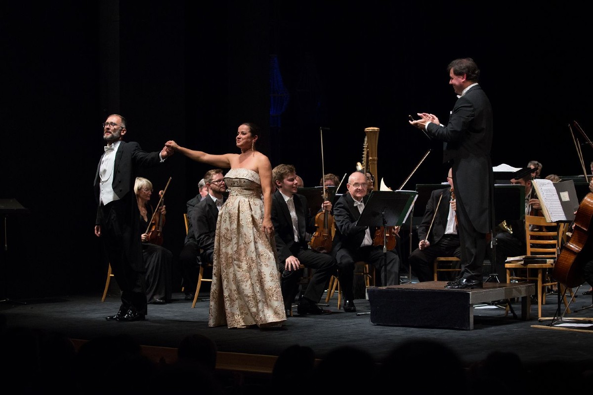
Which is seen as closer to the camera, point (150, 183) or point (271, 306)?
point (271, 306)

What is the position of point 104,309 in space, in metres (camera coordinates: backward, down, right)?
(-12.36, 0.92, -1.57)

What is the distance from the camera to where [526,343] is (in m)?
8.24

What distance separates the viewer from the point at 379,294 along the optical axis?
9852 millimetres

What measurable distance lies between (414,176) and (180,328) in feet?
39.3

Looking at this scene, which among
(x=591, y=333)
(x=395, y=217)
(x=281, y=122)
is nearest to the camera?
(x=591, y=333)

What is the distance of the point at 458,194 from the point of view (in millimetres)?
9375

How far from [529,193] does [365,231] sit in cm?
316

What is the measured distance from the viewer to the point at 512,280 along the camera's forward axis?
14828 millimetres

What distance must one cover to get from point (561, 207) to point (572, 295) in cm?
64

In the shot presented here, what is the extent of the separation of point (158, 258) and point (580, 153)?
3.95 meters

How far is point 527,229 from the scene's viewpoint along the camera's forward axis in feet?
38.5

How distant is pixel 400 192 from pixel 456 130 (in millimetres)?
1876

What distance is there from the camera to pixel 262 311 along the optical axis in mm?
9836

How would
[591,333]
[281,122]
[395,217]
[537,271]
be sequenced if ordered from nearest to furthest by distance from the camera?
[591,333] → [395,217] → [537,271] → [281,122]

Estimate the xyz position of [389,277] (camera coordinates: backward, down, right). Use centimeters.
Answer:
(-1239, 65, 76)

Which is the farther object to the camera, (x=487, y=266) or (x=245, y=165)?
(x=487, y=266)

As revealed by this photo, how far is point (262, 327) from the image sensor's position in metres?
9.92

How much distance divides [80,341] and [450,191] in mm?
5654

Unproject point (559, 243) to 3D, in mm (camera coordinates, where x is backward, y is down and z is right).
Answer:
(-10555, 322, 1832)

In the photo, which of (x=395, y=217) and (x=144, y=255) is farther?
(x=144, y=255)

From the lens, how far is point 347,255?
11820 millimetres

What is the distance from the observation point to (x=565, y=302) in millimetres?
10625
